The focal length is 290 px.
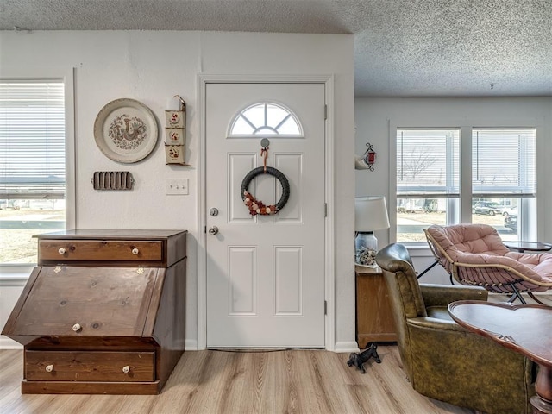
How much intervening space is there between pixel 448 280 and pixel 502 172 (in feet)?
4.99

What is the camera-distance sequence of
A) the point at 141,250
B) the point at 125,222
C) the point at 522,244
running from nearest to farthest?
the point at 141,250 → the point at 125,222 → the point at 522,244

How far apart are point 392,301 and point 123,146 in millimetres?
2252

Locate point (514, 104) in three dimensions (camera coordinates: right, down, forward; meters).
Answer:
(2.97, -1.27, 3.65)

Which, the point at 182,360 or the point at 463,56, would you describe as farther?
the point at 463,56

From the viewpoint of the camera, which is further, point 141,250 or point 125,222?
point 125,222

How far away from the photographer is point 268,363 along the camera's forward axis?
2104 millimetres

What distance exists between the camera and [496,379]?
1.46m

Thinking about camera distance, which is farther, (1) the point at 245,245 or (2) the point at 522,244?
(2) the point at 522,244

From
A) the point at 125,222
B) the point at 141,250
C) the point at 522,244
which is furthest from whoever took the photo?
the point at 522,244

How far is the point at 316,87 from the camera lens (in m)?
2.30

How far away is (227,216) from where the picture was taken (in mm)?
2307

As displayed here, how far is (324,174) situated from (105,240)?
1.60 meters

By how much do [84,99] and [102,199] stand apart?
2.60 feet

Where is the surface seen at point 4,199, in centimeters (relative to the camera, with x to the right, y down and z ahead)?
(-221, -6, 239)

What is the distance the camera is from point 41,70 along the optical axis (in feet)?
7.51

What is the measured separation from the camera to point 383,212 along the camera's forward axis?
8.41 ft

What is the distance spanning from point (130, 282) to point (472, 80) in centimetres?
377

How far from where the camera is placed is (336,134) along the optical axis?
2.29 m

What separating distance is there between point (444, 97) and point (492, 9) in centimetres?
176

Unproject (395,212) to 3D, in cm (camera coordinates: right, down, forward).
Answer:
(149, 7, 365)

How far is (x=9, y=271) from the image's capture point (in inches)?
92.5

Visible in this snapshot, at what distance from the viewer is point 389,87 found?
11.0 feet
